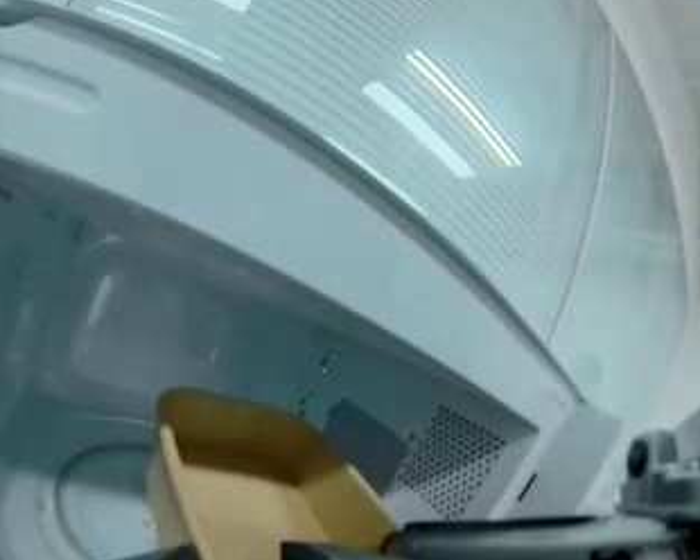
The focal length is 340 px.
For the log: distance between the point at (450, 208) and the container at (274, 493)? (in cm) 59.1 cm.
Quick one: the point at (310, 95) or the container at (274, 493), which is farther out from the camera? The point at (310, 95).
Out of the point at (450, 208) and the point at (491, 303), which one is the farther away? The point at (450, 208).
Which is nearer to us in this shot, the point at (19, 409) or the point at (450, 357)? The point at (450, 357).
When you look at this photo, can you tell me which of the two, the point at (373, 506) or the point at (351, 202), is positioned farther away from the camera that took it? The point at (373, 506).
